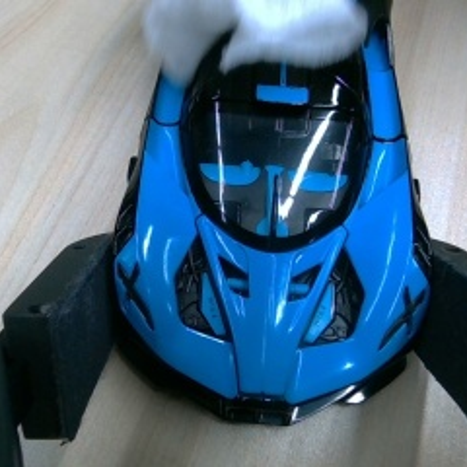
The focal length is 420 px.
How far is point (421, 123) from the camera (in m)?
0.132
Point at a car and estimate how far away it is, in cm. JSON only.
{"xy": [271, 244], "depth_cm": 7.8}
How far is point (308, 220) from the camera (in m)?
0.080
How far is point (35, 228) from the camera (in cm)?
11.6
